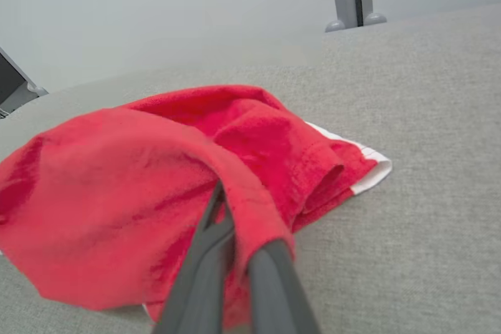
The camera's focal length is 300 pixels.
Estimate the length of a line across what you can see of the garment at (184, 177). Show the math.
True span ≈ 18.8 cm
Opposite edges: (66, 302), (266, 92)
Span in pixels = √((266 − 66)² + (302 − 92)²) = 290 px
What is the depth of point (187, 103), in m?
0.241
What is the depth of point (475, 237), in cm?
14.0
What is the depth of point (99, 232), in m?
0.169
